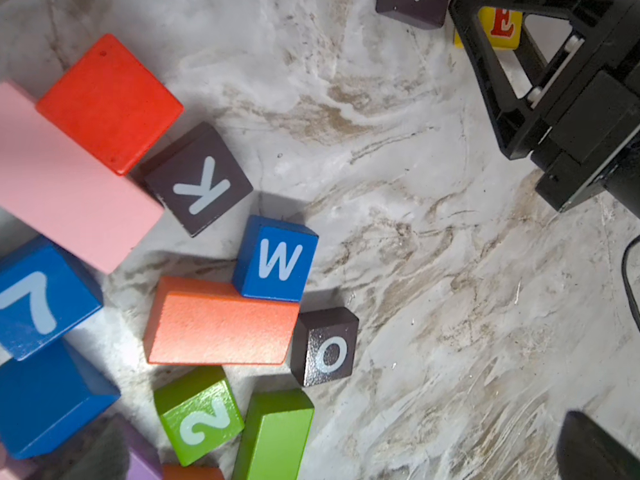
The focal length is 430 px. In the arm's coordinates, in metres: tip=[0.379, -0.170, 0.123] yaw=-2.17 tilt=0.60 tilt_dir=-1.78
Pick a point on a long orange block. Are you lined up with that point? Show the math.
Long orange block: at (205, 325)
Going straight down, the gripper lands at: (205, 261)
Error right in the image ≈ -0.005 m
Error up in the image ≈ -0.019 m
Image right, in the arm's axes = (cos(yaw), sin(yaw)) = (cos(-2.17), sin(-2.17)) = (-0.564, -0.826)
Image up, in the arm's axes = (-sin(yaw), cos(yaw)) = (0.826, -0.564)
Move = error right * image right + error up * image up = -0.005 * (-0.564, -0.826) + (-0.019) * (0.826, -0.564) = (-0.013, 0.015) m
New position = tip + move = (0.379, -0.170) + (-0.013, 0.015) = (0.366, -0.155) m
Distance to move = sqrt((-0.013)^2 + 0.015^2) = 0.01985 m
Lined up (within 0.02 m)? 0.01985 < 0.02, so yes
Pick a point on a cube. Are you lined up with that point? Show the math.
Cube: at (197, 408)
Going straight down, the gripper lands at: (205, 261)
Error right in the image ≈ -0.012 m
Error up in the image ≈ -0.054 m
Image right, in the arm's axes = (cos(yaw), sin(yaw)) = (cos(-2.17), sin(-2.17)) = (-0.564, -0.826)
Image up, in the arm's axes = (-sin(yaw), cos(yaw)) = (0.826, -0.564)
Move = error right * image right + error up * image up = -0.012 * (-0.564, -0.826) + (-0.054) * (0.826, -0.564) = (-0.038, 0.040) m
New position = tip + move = (0.379, -0.170) + (-0.038, 0.040) = (0.341, -0.130) m
Distance to move = sqrt((-0.038)^2 + 0.040^2) = 0.055 m
Lined up (within 0.02 m)? 0.055 >= 0.02, so no
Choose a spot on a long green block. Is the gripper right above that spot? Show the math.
Long green block: at (283, 410)
Going straight down, the gripper lands at: (205, 261)
Error right in the image ≈ 0.027 m
Error up in the image ≈ -0.073 m
Image right, in the arm's axes = (cos(yaw), sin(yaw)) = (cos(-2.17), sin(-2.17)) = (-0.564, -0.826)
Image up, in the arm's axes = (-sin(yaw), cos(yaw)) = (0.826, -0.564)
Move = error right * image right + error up * image up = 0.027 * (-0.564, -0.826) + (-0.073) * (0.826, -0.564) = (-0.076, 0.019) m
New position = tip + move = (0.379, -0.170) + (-0.076, 0.019) = (0.303, -0.151) m
Distance to move = sqrt((-0.076)^2 + 0.019^2) = 0.078 m
Lined up (within 0.02 m)? 0.078 >= 0.02, so no
